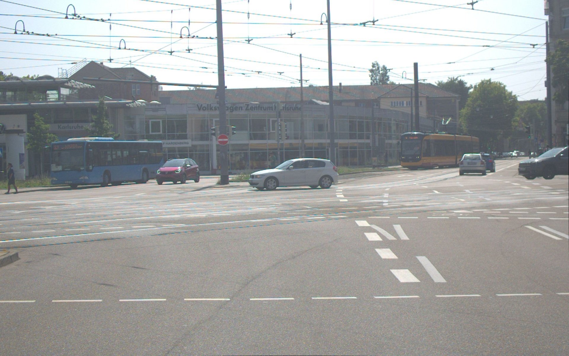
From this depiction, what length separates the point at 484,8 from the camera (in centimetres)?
2882

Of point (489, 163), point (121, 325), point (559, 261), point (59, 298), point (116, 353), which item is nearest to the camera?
point (116, 353)

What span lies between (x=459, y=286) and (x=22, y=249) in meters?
8.15

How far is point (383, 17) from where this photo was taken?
31375 mm

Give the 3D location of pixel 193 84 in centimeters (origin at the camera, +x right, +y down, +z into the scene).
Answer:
(-489, -495, 5605)

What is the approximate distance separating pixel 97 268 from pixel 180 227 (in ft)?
24.5

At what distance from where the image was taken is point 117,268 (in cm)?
1421

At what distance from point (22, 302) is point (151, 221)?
13.1 m

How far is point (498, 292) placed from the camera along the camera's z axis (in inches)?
464

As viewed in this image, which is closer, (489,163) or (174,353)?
(174,353)

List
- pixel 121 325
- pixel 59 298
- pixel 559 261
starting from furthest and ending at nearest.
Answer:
pixel 559 261 → pixel 59 298 → pixel 121 325

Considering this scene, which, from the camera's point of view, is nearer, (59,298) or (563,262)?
(59,298)

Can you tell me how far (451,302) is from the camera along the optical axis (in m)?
11.1

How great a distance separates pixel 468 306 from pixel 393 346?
2.60 meters

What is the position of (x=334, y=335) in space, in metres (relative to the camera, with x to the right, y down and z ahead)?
(0.46, 1.41, 8.96)

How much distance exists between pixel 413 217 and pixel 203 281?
11.6 metres

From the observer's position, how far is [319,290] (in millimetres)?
11998

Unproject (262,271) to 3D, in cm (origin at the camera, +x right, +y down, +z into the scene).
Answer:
(-28, 133, 1406)

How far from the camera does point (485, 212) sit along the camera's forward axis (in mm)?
25420

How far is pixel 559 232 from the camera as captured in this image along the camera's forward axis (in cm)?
1991

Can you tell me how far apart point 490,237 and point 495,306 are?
8.26 meters

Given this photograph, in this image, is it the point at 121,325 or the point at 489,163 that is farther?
the point at 489,163

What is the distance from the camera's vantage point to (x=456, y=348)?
833 cm
